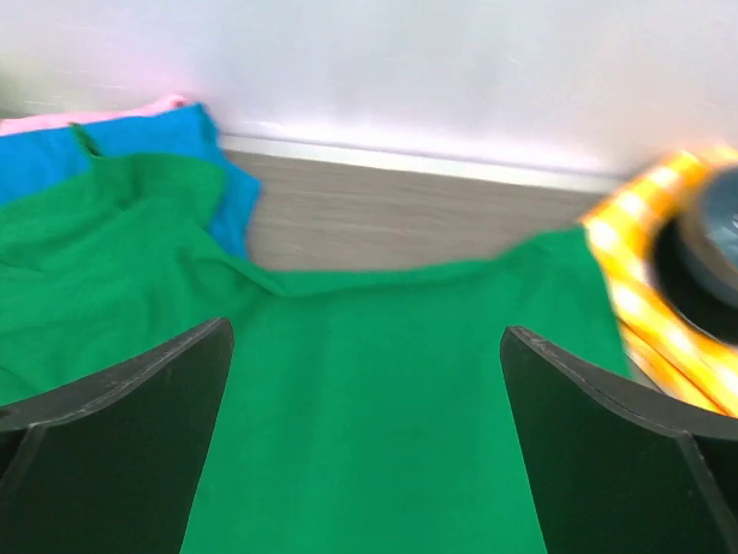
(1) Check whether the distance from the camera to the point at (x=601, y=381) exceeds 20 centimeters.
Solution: No
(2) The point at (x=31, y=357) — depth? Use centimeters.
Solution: Maybe 35.3 centimeters.
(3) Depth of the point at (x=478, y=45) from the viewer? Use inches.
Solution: I'd estimate 15.5 inches.
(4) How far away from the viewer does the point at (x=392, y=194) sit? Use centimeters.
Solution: I'd say 48.1 centimeters.
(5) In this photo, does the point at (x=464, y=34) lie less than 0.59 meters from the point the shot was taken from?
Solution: Yes
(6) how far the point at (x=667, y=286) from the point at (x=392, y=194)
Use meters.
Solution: It's about 0.268 meters.
